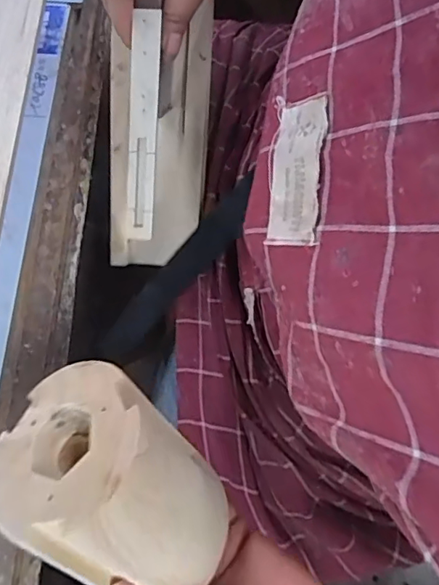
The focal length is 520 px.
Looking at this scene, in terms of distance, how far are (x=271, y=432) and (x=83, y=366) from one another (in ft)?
0.541

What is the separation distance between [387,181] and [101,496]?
0.542ft

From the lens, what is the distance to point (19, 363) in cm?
35.9

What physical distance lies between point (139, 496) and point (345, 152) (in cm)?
16.4

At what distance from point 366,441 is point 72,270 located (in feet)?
0.838

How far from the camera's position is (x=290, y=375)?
0.246 metres

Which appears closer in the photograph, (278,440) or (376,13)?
(376,13)

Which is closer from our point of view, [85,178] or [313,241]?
[313,241]

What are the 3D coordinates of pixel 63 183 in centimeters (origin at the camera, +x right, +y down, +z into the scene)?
(-12.0, -8.3, 37.6)

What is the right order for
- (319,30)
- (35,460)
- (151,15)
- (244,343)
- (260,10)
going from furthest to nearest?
(260,10) → (244,343) → (151,15) → (35,460) → (319,30)

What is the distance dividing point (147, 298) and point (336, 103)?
20.9 cm

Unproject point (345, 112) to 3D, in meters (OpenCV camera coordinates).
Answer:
(0.051, -0.073, 0.205)

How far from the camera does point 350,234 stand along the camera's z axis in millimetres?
202

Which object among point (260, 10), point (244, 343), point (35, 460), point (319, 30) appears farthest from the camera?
point (260, 10)

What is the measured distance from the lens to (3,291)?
34.8 centimetres

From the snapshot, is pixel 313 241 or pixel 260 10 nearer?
pixel 313 241

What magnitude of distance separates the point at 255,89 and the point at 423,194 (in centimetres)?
27.9

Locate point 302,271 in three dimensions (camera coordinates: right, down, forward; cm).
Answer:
(3.3, -1.0, 21.6)

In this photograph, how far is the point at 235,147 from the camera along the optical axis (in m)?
0.414

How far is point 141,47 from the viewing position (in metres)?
0.292

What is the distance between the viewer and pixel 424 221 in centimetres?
18.0

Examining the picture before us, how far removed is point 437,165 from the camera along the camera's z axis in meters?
0.175

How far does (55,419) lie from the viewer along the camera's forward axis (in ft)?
0.853
